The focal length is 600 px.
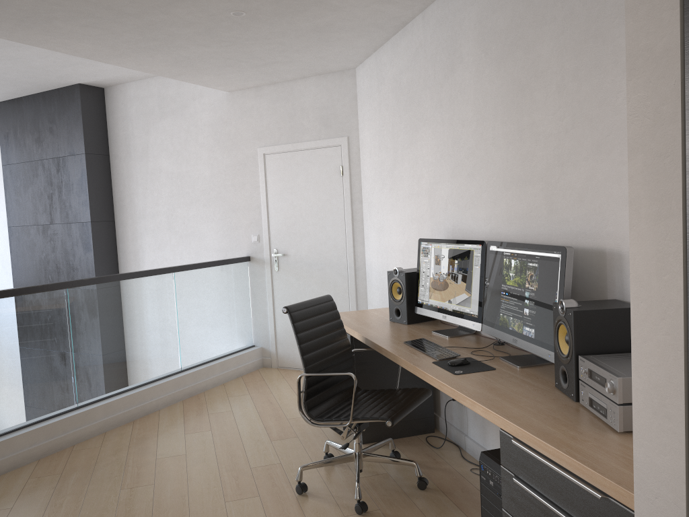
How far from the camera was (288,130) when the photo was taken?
5.51 m

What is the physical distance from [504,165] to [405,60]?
1.47m

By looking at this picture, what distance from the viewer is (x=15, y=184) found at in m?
7.05

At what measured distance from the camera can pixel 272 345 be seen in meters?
5.80

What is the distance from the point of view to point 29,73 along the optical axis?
5.84m

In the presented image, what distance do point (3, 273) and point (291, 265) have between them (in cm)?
458

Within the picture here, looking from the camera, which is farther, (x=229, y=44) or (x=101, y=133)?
(x=101, y=133)

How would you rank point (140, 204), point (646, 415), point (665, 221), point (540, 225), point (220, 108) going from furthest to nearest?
point (140, 204) > point (220, 108) > point (540, 225) > point (646, 415) > point (665, 221)

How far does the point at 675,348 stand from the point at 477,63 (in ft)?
7.37

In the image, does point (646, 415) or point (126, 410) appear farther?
point (126, 410)

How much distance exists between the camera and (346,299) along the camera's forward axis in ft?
17.6

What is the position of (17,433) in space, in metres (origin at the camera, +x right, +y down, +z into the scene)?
(-2.05, 1.09, 3.74)

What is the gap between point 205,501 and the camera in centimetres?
311

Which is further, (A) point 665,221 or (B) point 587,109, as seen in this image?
(B) point 587,109

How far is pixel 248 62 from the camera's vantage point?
4.76 m

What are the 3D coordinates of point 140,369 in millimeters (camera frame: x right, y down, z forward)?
(-1595, 867, 4676)

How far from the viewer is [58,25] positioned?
3.66 meters

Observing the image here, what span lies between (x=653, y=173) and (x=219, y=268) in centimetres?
459

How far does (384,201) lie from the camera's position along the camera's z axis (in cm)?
467

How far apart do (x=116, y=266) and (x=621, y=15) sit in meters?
5.91

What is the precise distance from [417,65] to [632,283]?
2.84 metres

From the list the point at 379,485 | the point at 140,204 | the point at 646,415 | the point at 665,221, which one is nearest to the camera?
the point at 665,221

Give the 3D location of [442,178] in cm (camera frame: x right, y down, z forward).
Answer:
(60, -49, 365)
